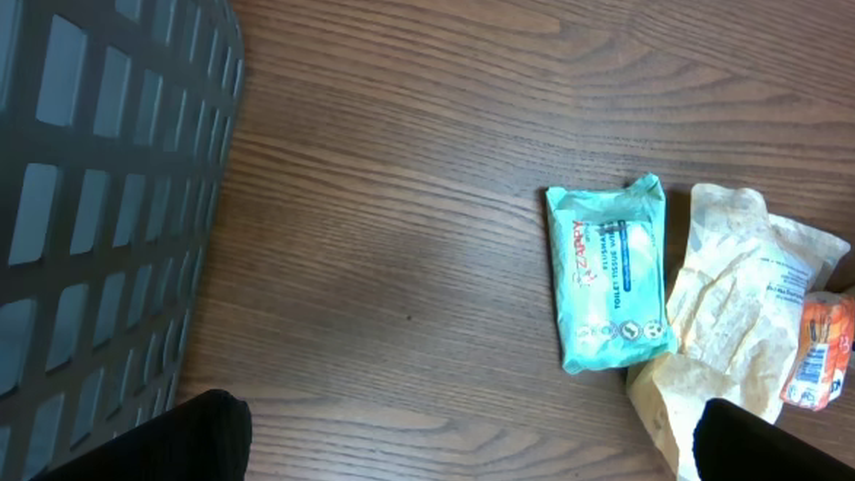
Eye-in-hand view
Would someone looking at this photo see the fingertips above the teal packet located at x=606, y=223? No.
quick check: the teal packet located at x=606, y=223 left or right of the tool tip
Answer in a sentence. In this image, the teal packet located at x=606, y=223 sits on the gripper's right.
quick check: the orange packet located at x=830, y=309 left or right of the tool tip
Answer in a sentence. In this image, the orange packet located at x=830, y=309 sits on the gripper's right.
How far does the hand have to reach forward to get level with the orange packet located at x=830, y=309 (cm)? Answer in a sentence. Counting only the direction the gripper points, the orange packet located at x=830, y=309 is ahead of the jaw tips by 19 centimetres.
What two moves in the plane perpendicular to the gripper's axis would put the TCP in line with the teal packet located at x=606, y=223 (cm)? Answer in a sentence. The alignment correction needed for the teal packet located at x=606, y=223 in the end effector's frame is 9 centimetres right and 5 centimetres down.
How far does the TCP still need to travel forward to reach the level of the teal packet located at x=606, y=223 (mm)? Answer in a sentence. Only counting the approach direction, the teal packet located at x=606, y=223 is forward of the fingertip plane by 212 millimetres.
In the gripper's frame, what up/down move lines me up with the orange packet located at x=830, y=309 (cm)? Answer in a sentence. The TCP, moving up or down in the tool frame to center on the orange packet located at x=830, y=309, needs to go 10 centimetres down.
